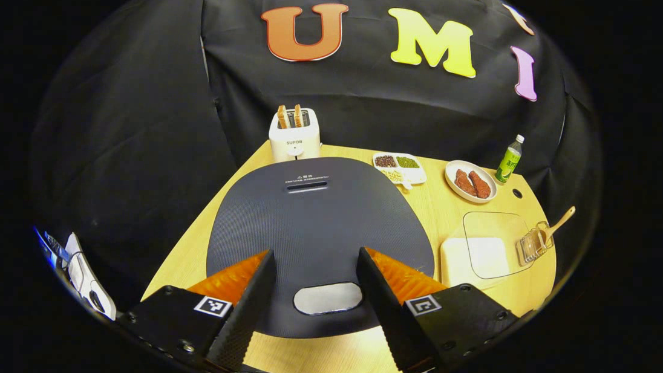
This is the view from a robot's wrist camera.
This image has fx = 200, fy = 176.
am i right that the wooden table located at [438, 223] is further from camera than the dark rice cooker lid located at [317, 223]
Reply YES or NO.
YES

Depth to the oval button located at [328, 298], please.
0.110 meters

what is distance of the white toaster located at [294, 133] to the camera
0.418 meters

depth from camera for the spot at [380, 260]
0.121 meters

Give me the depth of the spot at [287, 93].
0.642 meters

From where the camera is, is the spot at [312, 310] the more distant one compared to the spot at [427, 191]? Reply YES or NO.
NO

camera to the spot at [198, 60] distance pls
0.459 meters

